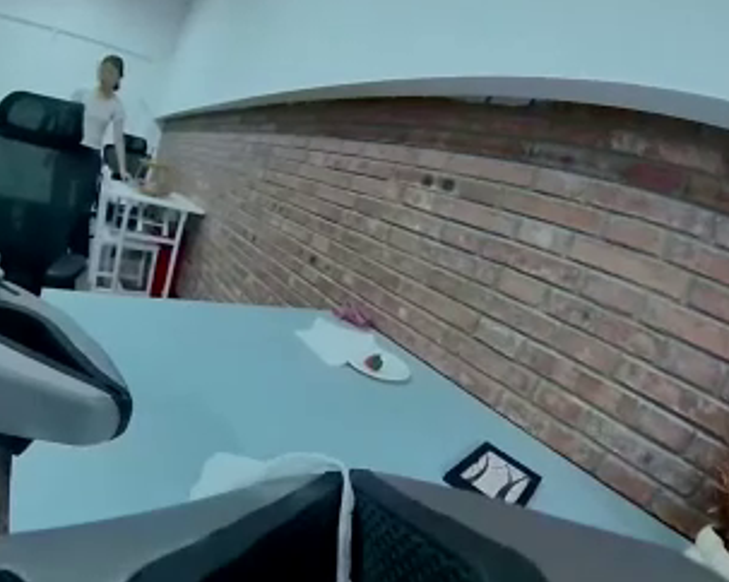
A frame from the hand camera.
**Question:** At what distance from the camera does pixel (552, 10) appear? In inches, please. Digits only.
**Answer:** 23.2

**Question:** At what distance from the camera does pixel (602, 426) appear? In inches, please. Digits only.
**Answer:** 23.3

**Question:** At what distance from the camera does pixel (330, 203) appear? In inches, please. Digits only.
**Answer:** 50.0

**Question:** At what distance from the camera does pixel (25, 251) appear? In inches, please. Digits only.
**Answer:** 38.3

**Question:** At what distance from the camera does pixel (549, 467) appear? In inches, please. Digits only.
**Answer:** 22.8

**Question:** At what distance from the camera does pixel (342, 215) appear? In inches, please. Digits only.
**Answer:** 47.8

